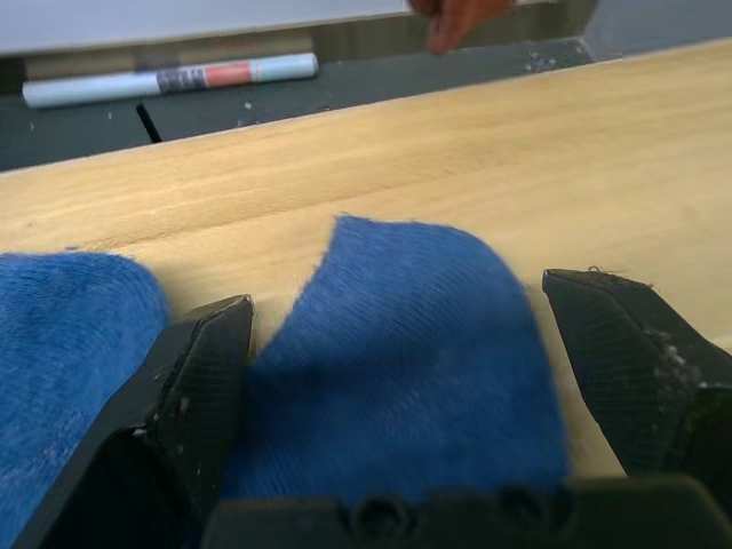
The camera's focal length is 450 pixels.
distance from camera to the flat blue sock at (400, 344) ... 10.6 centimeters.
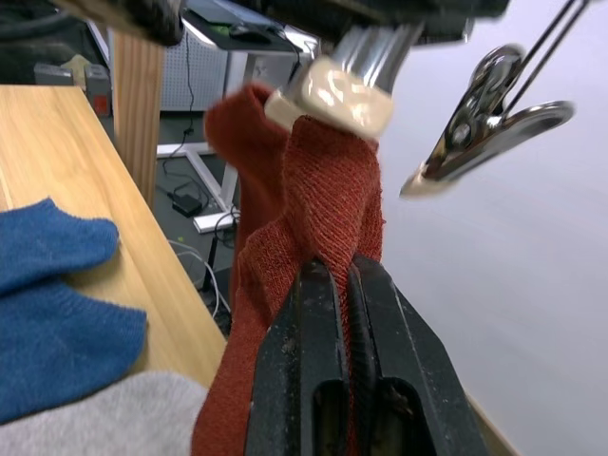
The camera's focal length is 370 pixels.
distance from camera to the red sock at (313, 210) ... 9.4 centimeters.
